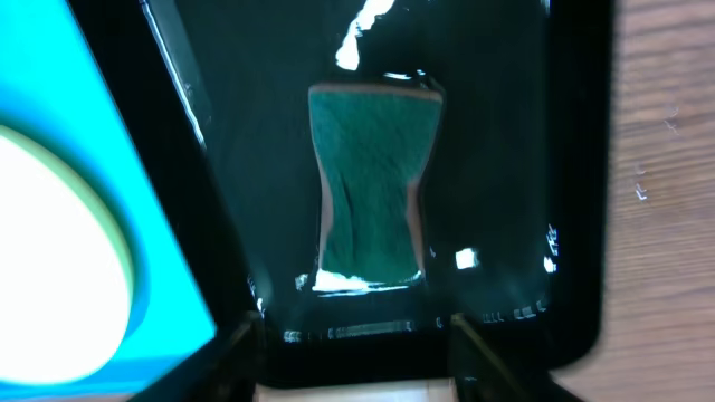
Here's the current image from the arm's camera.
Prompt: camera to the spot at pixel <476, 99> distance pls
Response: approx. 6.5in

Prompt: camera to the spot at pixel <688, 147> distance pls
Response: approx. 6.5in

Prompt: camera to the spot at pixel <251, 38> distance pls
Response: approx. 6.4in

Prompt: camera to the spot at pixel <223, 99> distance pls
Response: approx. 6.9in

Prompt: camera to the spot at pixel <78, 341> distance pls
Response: approx. 9.6in

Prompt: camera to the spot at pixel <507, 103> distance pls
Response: approx. 6.5in

